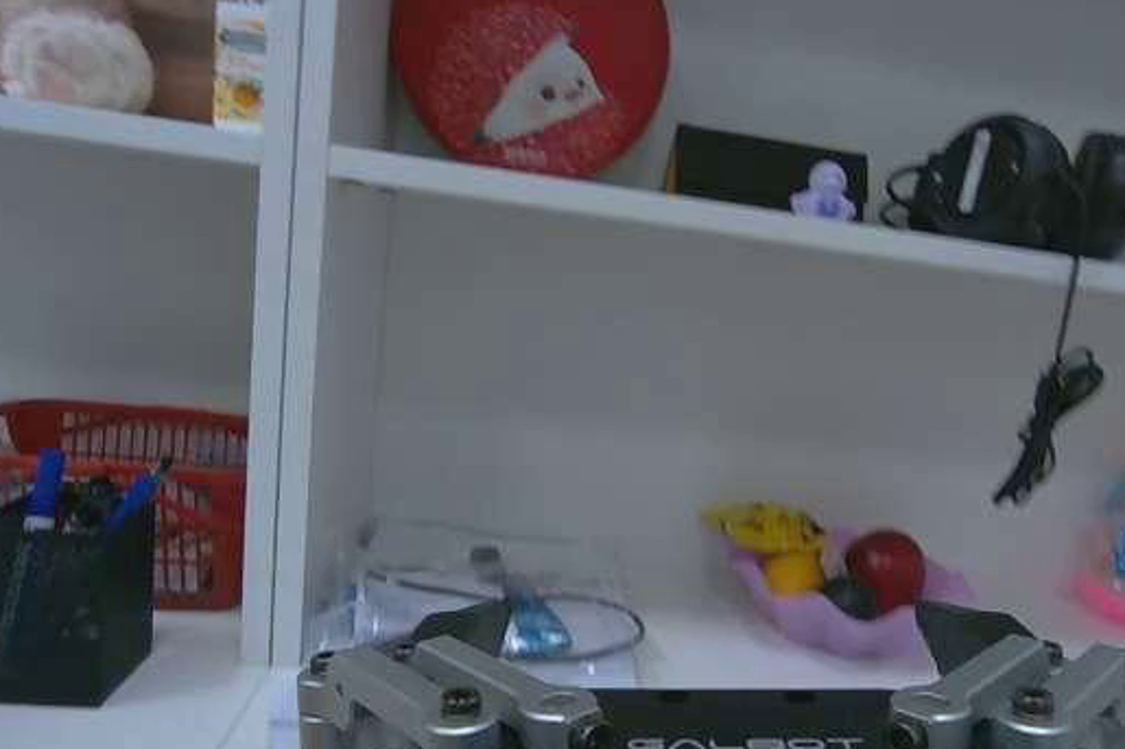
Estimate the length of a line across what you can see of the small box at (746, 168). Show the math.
True size ≈ 16.8 cm
Endpoints: (671, 157), (867, 188)
Apparent size = sqrt((867 - 671)^2 + (188 - 157)^2) = 198 px
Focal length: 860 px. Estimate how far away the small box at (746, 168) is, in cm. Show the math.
Distance from the camera = focal length * true size / apparent size = 860 * 16.8 / 198 = 73.0 cm
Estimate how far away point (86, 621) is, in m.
0.489
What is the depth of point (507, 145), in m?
0.677
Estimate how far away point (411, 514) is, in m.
0.811
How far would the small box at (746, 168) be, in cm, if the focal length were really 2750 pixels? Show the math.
Distance from the camera = focal length * true size / apparent size = 2750 * 16.8 / 198 = 233.3 cm
